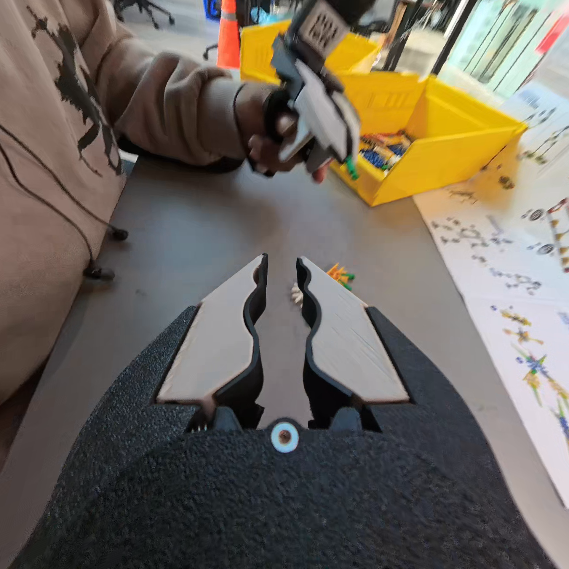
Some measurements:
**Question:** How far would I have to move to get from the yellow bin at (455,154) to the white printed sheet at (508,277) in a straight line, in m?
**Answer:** approximately 0.186 m

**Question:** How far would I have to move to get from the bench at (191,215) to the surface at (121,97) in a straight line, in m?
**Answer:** approximately 0.175 m

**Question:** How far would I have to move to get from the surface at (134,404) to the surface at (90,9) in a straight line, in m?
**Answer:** approximately 0.418 m

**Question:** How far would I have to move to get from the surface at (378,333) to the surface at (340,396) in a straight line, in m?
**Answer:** approximately 0.028 m

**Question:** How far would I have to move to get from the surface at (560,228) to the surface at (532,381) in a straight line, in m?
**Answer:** approximately 0.239 m

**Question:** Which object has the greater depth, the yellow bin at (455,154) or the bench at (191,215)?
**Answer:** the yellow bin

